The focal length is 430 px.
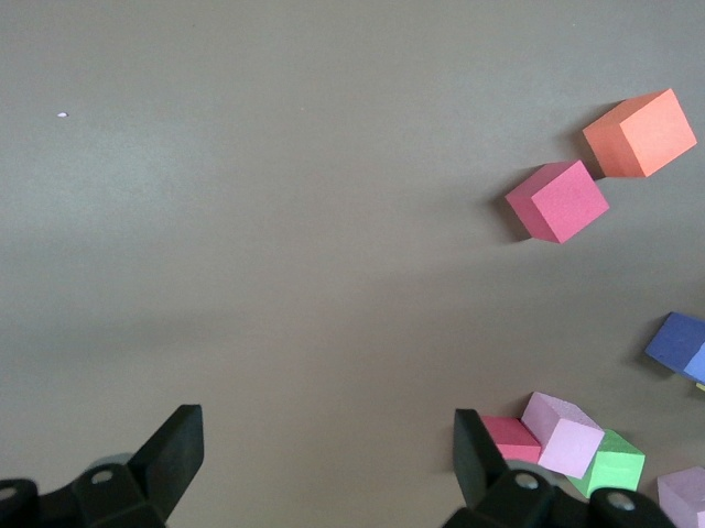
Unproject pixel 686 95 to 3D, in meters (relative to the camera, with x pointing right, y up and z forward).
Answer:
(0.364, 0.191, 0.466)

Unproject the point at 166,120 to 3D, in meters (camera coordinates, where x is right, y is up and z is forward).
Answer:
(-0.190, 0.149, 0.426)

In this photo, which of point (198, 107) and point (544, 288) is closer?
point (198, 107)

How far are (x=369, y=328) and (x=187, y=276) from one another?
0.208 metres

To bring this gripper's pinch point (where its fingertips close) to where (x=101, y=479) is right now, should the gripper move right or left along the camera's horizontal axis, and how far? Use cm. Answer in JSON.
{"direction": "left", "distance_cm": 5.1}

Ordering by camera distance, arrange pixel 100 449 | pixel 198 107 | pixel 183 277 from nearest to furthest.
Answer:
1. pixel 198 107
2. pixel 183 277
3. pixel 100 449

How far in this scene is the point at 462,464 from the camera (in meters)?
0.141

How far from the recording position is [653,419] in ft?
1.791

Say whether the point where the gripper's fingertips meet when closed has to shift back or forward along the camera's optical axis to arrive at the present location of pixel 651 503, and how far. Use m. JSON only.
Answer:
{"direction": "back", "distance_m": 0.067}

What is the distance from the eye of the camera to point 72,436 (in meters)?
0.483

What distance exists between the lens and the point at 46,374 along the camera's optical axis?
0.467 meters

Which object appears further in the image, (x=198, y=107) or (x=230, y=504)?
(x=230, y=504)

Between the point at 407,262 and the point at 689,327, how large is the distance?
1.101ft

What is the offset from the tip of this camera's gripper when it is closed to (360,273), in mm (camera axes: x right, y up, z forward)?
(16, 57, 311)

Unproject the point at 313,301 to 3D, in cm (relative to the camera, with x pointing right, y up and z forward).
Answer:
(-4.7, -3.7, 47.6)

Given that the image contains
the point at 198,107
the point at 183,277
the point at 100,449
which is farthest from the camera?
the point at 100,449

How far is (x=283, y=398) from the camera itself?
1.628ft

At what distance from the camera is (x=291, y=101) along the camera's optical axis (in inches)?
17.05

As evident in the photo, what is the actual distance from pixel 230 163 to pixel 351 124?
0.131 m

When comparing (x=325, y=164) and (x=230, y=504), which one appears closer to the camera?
(x=325, y=164)

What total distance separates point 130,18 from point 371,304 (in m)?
0.373

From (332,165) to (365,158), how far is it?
3.6 cm

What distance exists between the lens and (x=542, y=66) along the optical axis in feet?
1.468

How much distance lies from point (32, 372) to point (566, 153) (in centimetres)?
63.6

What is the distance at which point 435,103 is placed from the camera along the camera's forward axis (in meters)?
0.446

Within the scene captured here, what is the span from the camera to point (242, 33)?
41.7 cm

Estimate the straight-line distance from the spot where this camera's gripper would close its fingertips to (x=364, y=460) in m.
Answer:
0.398
